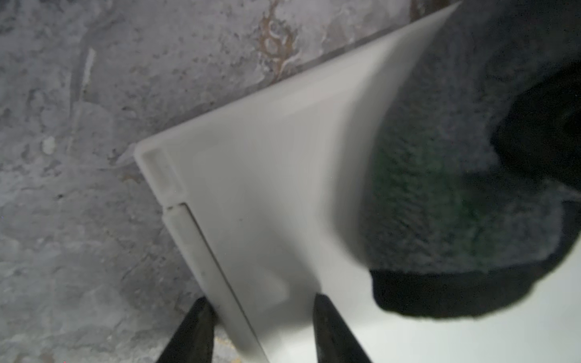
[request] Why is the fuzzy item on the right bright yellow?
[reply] It isn't yellow; it's dark grey and black.
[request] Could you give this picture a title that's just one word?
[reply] Closeup
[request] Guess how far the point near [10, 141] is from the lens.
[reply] around 69mm
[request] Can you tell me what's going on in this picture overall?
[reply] This is a slightly blurry close-up of a flat, pale object with a raised edge, lying on a mottled surface. Something soft and fuzzy rests over its right side, and two dark gripper fingertips reach in from the bottom edge.
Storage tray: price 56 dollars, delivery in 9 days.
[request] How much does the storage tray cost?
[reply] 56 dollars
